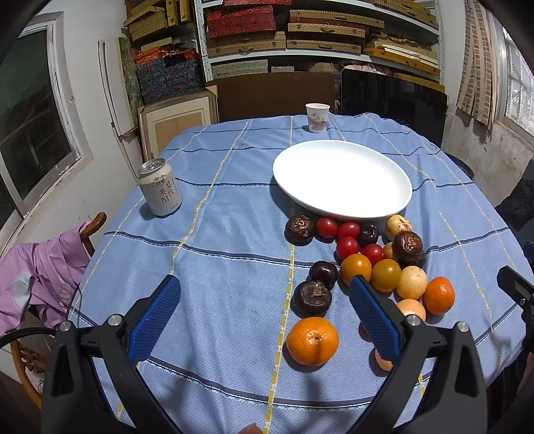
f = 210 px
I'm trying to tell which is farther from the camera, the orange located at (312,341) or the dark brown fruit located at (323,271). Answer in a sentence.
Of the orange located at (312,341) and the dark brown fruit located at (323,271), the one with the larger depth is the dark brown fruit.

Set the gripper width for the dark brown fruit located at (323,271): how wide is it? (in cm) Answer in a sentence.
From the image, the width of the dark brown fruit located at (323,271) is estimated at 2.3 cm.

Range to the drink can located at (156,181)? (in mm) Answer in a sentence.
From the lens, the drink can located at (156,181) is about 295 mm away.

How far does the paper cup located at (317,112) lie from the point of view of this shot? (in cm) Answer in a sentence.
Measured from the camera, the paper cup located at (317,112) is 51.8 cm away.

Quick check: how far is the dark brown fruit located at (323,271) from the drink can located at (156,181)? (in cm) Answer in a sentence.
Going straight from the dark brown fruit located at (323,271) to the drink can located at (156,181) covers 27.8 cm.

